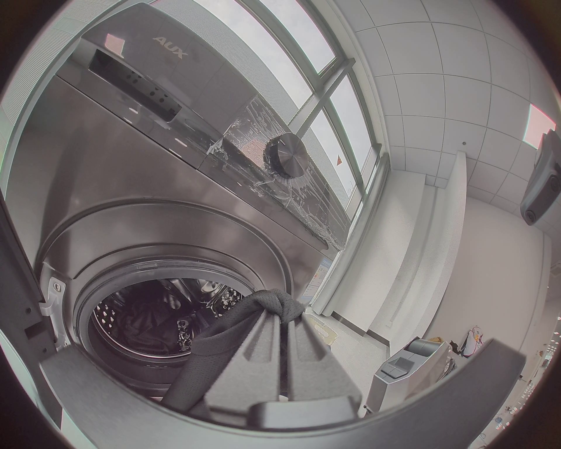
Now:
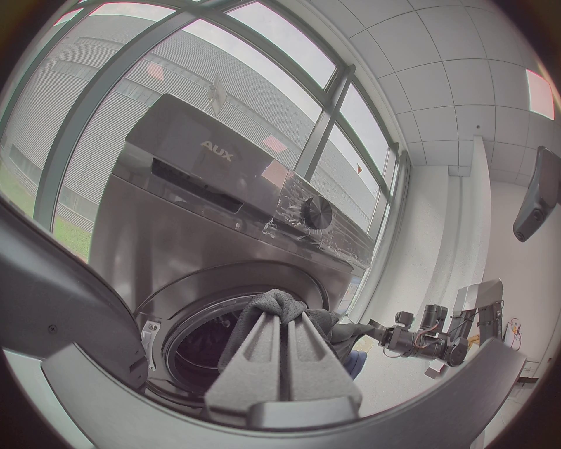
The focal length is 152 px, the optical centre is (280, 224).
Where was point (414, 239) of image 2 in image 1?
[383, 238]
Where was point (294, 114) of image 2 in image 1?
[282, 91]
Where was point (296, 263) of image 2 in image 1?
[252, 222]
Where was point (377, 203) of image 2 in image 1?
[351, 198]
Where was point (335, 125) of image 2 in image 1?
[322, 111]
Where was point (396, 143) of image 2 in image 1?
[379, 144]
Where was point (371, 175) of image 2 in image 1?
[349, 169]
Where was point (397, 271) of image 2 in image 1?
[363, 267]
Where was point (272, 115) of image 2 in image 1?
[259, 86]
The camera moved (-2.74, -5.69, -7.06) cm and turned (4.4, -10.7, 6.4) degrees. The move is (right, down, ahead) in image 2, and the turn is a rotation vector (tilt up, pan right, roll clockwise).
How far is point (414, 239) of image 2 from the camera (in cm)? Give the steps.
Match in image 1: (383, 238)
Lens distortion: too large to triangulate
Depth ~ 178.0 cm
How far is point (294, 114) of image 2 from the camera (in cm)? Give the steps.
Match in image 1: (282, 91)
Lens distortion: too large to triangulate
Depth ~ 108.2 cm
